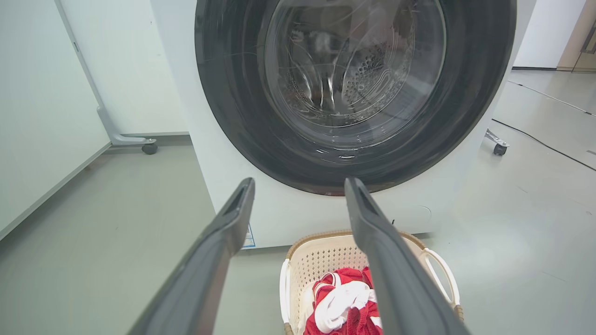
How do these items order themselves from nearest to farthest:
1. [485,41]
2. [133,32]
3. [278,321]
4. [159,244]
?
[485,41] → [278,321] → [159,244] → [133,32]

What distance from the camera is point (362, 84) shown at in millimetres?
433

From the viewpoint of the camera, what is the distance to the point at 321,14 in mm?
353

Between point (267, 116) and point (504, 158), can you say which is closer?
point (267, 116)

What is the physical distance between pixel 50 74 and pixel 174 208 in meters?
0.70

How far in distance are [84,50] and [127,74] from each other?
7.74 inches

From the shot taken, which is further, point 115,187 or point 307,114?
point 115,187

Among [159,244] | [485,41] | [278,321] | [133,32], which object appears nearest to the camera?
[485,41]

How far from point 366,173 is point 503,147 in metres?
1.07

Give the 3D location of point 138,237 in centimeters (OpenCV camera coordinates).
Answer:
(-52.3, 19.8, 73.1)

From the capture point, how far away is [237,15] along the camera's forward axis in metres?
0.31

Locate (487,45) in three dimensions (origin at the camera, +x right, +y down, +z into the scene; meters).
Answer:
(0.300, -0.209, 0.342)

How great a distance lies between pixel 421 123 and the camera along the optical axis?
0.44m

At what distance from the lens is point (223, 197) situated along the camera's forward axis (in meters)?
0.52

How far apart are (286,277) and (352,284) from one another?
15.1cm

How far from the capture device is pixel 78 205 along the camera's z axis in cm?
86.0

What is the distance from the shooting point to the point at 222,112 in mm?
382

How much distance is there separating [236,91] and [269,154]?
12.5 cm

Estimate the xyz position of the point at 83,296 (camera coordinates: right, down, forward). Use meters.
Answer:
(-0.562, 0.312, 0.562)

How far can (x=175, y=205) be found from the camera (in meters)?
0.86

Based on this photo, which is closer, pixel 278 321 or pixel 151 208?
pixel 278 321

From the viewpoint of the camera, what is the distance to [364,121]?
1.526 feet

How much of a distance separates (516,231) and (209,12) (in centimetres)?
100.9
